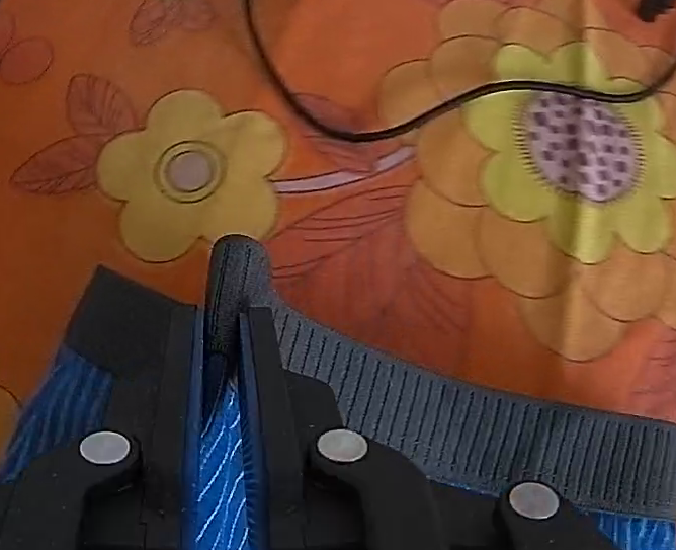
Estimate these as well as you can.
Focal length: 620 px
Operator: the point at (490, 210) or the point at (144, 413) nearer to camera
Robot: The point at (144, 413).
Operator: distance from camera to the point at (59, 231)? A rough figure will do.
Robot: The depth is 9 inches.
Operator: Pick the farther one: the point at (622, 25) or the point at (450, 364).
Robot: The point at (622, 25) is deeper.
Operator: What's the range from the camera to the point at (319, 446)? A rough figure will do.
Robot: 3 inches from the camera.
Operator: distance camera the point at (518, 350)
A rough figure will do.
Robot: Roughly 8 inches from the viewpoint.
